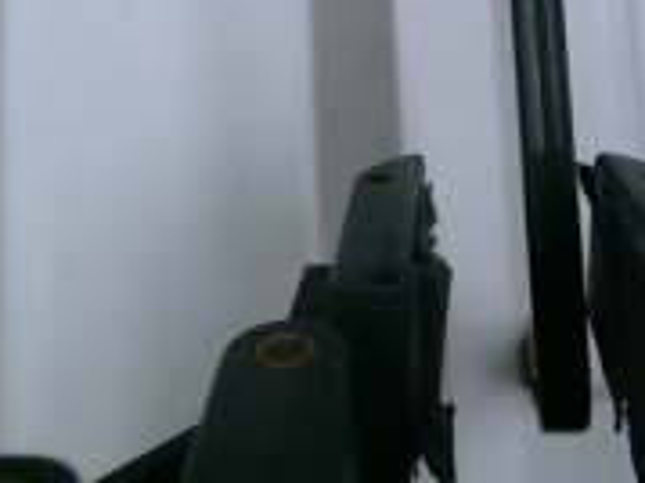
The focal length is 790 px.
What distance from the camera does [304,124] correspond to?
0.200 metres

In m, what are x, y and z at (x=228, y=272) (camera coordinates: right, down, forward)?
(-0.022, 0.007, 0.195)

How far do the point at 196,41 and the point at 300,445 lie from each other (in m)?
0.151

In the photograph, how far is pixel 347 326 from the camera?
76mm

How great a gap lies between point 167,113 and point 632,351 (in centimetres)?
13.7

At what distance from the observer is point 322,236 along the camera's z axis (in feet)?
0.656

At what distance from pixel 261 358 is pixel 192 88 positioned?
0.134m

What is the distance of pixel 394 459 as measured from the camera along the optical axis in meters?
0.079

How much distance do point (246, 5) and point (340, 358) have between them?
14.6cm

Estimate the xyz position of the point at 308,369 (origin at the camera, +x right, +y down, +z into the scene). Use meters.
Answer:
(-0.001, 0.011, 0.070)

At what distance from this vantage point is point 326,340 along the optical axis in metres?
0.073

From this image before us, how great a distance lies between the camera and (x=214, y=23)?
7.72 inches

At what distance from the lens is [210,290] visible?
19.4 centimetres

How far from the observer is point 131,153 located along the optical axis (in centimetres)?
19.1

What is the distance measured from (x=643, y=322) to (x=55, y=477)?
56 mm

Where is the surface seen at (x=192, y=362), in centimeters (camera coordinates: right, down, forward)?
(-2.9, 2.8, 19.3)

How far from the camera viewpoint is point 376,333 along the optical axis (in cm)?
7.6
